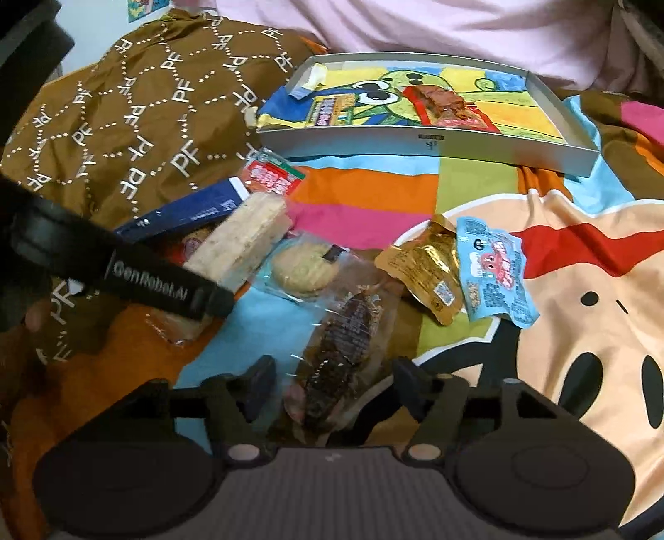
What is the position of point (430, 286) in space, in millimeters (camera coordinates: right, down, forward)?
(61, -2, 189)

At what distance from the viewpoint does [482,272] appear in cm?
19.5

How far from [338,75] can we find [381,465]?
0.489 metres

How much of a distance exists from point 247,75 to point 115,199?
0.205 metres

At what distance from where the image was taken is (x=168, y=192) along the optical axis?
255mm

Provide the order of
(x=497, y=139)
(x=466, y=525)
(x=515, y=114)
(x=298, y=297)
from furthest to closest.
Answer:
(x=515, y=114) > (x=497, y=139) > (x=298, y=297) > (x=466, y=525)

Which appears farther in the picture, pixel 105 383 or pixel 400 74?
pixel 400 74

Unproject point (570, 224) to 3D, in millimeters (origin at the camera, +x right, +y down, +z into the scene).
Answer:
(210, -58, 212)

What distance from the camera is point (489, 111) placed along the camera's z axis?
300mm

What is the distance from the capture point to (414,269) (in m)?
0.193

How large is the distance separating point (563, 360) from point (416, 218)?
0.162m

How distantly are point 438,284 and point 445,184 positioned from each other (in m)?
0.111

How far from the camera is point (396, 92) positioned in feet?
1.125

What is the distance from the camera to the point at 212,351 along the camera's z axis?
17.5cm

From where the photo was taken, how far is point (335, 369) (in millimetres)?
160

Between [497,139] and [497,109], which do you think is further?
[497,109]

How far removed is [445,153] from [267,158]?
0.173 meters

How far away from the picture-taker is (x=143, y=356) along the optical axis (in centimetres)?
16.4

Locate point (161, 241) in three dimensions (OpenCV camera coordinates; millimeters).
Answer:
(-139, -38, 217)

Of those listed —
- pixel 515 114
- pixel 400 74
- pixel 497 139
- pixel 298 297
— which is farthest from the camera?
pixel 400 74

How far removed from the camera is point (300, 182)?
0.889 ft

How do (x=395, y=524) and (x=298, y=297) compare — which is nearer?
(x=395, y=524)

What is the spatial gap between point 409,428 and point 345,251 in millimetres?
126
